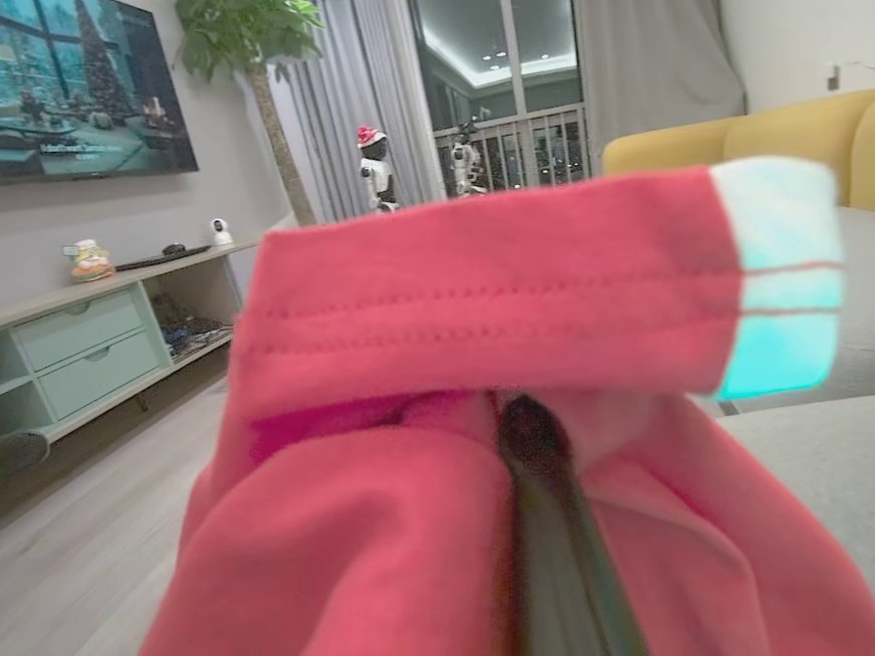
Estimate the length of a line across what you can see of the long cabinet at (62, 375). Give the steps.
Physical span ≈ 39.7 cm
Opposite edges: (38, 299), (79, 426)
Span in pixels = √((79 - 38)² + (426 - 299)²) = 133 px
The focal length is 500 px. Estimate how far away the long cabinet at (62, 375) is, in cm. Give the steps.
Depth = focal length · physical span / span in pixels = 500 · 39.7 / 133 = 149.2 cm
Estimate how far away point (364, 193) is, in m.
3.689
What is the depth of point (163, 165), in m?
2.237
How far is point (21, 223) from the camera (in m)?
1.693
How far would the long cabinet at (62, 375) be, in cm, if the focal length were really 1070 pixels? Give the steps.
Depth = focal length · physical span / span in pixels = 1070 · 39.7 / 133 = 319.4 cm
